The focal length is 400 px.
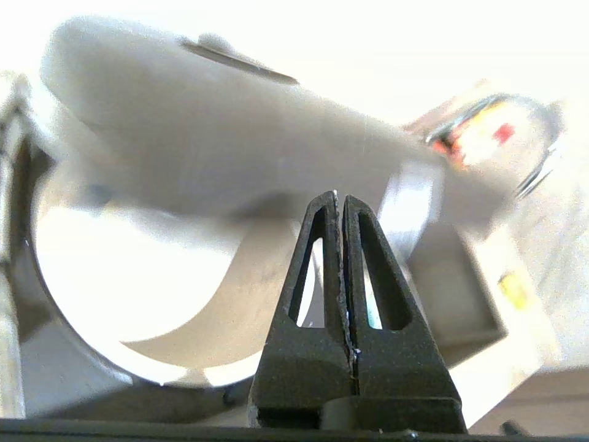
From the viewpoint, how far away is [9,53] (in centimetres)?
39.9

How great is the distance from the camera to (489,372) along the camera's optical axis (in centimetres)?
74.9

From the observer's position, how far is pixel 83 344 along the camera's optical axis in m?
0.274

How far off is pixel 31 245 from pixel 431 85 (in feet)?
2.196

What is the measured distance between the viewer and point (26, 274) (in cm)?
28.0

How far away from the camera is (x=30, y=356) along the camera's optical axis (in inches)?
10.18

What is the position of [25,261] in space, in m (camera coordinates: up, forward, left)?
(-0.029, 0.283, 0.193)

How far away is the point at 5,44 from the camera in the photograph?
39.0 centimetres

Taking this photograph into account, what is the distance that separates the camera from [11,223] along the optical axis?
0.963 feet

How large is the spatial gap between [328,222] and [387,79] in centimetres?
63.0

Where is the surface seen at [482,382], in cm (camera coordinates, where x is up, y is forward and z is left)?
(-29.8, 72.7, -34.8)

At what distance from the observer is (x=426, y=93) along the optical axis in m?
0.741

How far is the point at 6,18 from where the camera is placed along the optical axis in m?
0.370

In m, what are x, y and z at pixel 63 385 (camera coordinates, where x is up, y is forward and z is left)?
(-0.108, 0.257, 0.151)
